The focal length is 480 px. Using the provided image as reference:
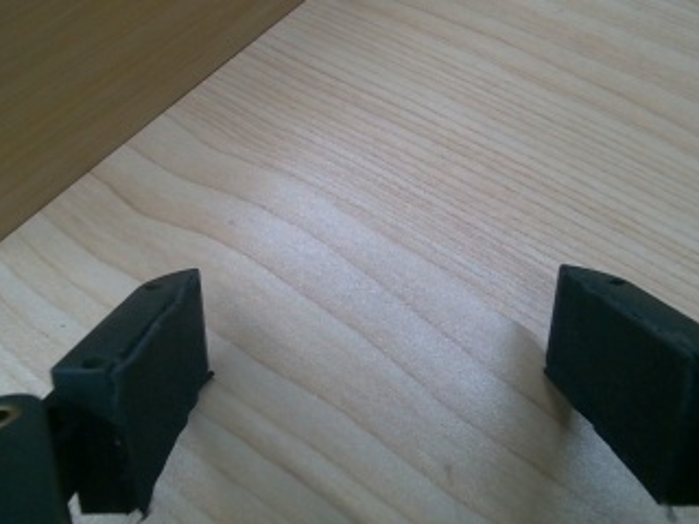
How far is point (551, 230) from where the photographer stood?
0.400ft

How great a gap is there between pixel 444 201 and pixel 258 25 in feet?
0.286

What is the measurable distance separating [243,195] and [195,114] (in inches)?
1.36

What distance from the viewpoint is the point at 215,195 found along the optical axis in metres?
0.125

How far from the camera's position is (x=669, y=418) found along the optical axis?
63 millimetres

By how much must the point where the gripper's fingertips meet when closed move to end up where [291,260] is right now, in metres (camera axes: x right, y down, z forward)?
(-0.020, -0.007, 0.003)

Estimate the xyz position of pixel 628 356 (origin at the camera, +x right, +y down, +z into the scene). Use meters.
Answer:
(0.041, 0.014, 0.070)

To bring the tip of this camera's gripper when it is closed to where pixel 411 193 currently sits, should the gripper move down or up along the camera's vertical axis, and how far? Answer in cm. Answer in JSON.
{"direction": "up", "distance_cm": 2.5}

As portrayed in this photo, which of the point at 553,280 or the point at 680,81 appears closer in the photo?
the point at 553,280

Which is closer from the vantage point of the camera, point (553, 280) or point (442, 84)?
point (553, 280)

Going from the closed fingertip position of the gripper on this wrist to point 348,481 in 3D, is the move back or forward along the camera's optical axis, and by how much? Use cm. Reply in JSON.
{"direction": "back", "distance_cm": 2.0}

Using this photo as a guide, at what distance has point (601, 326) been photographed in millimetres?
75

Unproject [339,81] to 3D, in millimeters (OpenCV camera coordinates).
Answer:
(-3, -56, 147)

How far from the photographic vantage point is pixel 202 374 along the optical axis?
0.322ft

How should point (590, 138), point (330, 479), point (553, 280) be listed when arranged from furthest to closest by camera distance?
point (590, 138)
point (553, 280)
point (330, 479)

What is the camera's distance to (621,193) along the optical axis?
0.128 meters

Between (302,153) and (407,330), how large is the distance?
0.058 metres

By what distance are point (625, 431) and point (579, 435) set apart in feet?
0.095

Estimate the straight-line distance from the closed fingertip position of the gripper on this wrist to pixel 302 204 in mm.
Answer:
31

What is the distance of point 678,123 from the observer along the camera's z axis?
0.465 ft

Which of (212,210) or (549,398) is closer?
(549,398)

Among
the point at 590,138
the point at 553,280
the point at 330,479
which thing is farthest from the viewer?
the point at 590,138

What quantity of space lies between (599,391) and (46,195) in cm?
13.2

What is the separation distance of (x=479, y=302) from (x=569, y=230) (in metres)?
0.033

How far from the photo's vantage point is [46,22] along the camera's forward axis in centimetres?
10.0

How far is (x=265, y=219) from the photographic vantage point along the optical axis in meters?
0.122

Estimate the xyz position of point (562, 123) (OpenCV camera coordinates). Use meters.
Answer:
(0.063, -0.041, 0.141)
